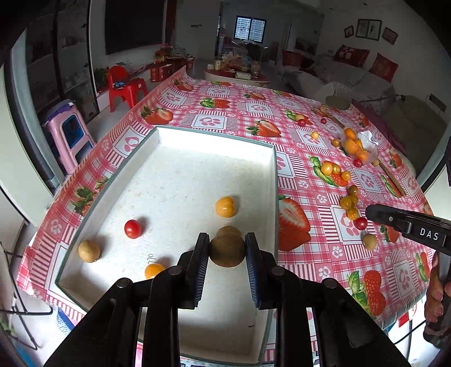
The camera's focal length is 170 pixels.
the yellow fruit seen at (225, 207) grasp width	2.5 centimetres
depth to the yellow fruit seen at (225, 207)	19.4 centimetres
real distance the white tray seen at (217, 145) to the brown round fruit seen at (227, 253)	21.2 centimetres
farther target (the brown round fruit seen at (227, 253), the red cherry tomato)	The red cherry tomato
